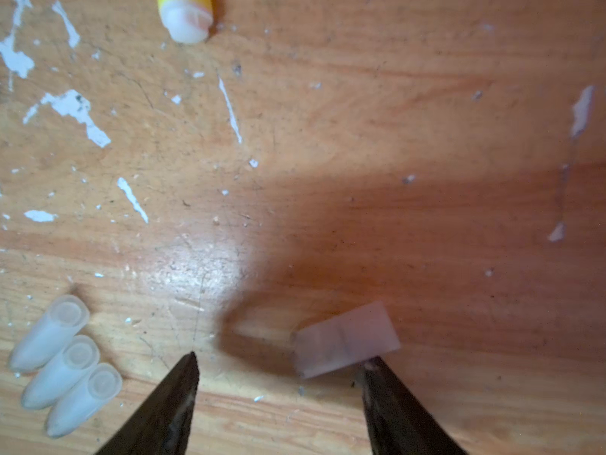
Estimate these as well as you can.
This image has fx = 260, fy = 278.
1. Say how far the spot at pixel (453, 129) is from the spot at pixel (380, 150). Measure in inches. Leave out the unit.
0.9
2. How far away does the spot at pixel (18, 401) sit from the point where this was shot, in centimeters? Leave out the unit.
12.4
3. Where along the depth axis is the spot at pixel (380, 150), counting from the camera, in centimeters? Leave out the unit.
8.5
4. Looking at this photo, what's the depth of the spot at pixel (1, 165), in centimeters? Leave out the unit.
9.6
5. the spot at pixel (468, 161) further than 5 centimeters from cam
yep
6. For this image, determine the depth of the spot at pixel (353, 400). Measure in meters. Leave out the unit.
0.106
